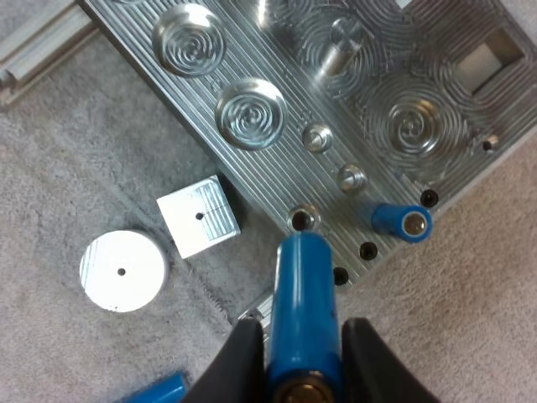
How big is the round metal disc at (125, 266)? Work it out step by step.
Physical span ≈ 5.0 cm
Opposite edges: (92, 300), (152, 240)
Apparent span = sqrt((152 - 92)^2 + (300 - 240)^2) = 85 px
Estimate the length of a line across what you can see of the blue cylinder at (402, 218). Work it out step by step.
Physical span ≈ 1.7 cm
Opposite edges: (401, 238), (403, 205)
Apparent span = sqrt((403 - 401)^2 + (238 - 205)^2) = 33 px
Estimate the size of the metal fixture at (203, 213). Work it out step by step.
Physical span ≈ 3.9 cm
Opposite edges: (168, 230), (228, 203)
Apparent span = sqrt((228 - 168)^2 + (230 - 203)^2) = 66 px
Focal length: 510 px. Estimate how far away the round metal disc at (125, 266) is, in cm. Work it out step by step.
Distance = focal length * physical span / apparent span = 510 * 5.0 / 85 = 30.0 cm
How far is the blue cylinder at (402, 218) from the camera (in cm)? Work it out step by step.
Distance = focal length * physical span / apparent span = 510 * 1.7 / 33 = 26.3 cm
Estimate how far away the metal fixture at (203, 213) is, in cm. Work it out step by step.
Distance = focal length * physical span / apparent span = 510 * 3.9 / 66 = 30.1 cm
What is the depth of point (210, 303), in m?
0.342
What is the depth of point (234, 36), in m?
0.283
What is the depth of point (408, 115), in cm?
29.0
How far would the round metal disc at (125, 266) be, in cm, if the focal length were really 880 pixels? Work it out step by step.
Distance = focal length * physical span / apparent span = 880 * 5.0 / 85 = 51.8 cm
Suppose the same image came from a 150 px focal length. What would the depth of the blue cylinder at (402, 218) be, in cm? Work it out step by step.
Distance = focal length * physical span / apparent span = 150 * 1.7 / 33 = 7.7 cm
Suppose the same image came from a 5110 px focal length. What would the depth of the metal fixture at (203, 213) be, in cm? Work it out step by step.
Distance = focal length * physical span / apparent span = 5110 * 3.9 / 66 = 302.0 cm
